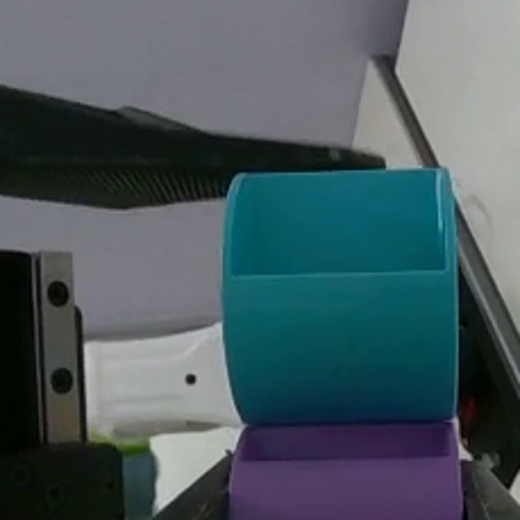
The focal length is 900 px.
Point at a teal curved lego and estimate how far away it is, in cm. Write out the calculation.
Location: (337, 321)
Edges: (340, 173), (340, 423)
Apparent size = 423 − 173 = 250 px
Physical size ≈ 3.6 cm
Depth = focal length × physical size ÷ apparent size = 900 × 3.6 ÷ 250 = 13.0 cm
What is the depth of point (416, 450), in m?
0.13
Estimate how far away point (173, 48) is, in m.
0.71
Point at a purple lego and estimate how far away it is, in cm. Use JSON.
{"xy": [344, 496], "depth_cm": 11.8}
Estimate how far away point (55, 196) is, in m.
0.17
